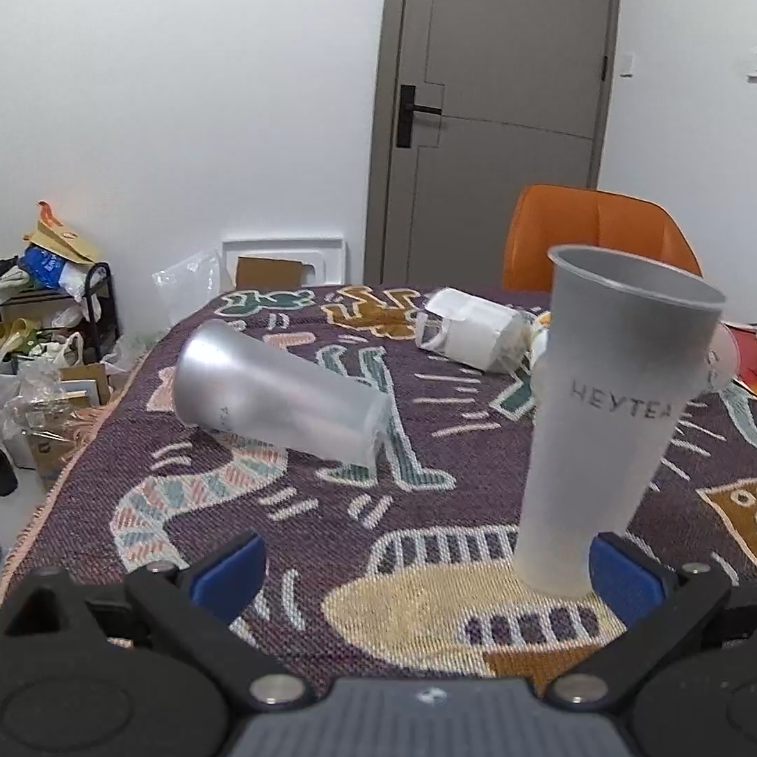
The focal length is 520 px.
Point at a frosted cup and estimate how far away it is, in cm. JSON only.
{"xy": [236, 385], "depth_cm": 34.6}
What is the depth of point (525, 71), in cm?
155.9
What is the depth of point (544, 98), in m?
1.62
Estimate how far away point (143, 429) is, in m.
0.37
